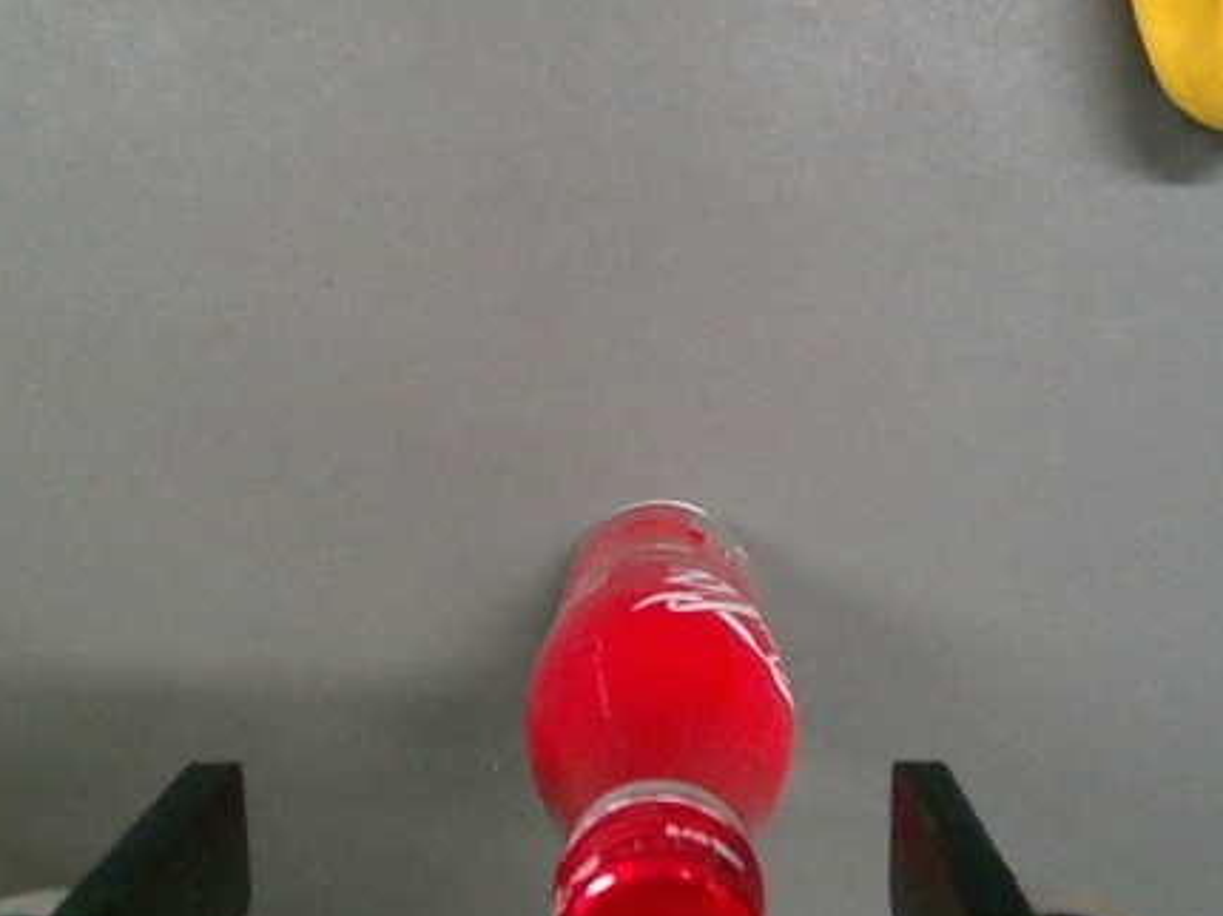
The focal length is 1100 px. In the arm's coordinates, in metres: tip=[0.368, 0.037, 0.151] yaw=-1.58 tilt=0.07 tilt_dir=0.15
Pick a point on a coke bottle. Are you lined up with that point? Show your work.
Coke bottle: pixel (664, 760)
Spot straight below the gripper: (573, 696)
Gap right in the picture ≈ 0.016 m
Gap up in the picture ≈ -0.007 m
Picture right, in the arm's axes = (cos(yaw), sin(yaw)) = (cos(-1.58), sin(-1.58)) = (-0.009, -1.000)
Picture up, in the arm's axes = (-sin(yaw), cos(yaw)) = (1.000, -0.009)
Move = gap right × picture right + gap up × picture up = 0.016 × (-0.009, -1.000) + (-0.007) × (1.000, -0.009) = (-0.007, -0.016) m
Target = tip + move = (0.368, 0.037) + (-0.007, -0.016) = (0.361, 0.021) m
Length of the move = √((-0.007)² + (-0.016)²) = 0.017 m
Lined up (within 0.02 m)? 0.017 < 0.02, so yes
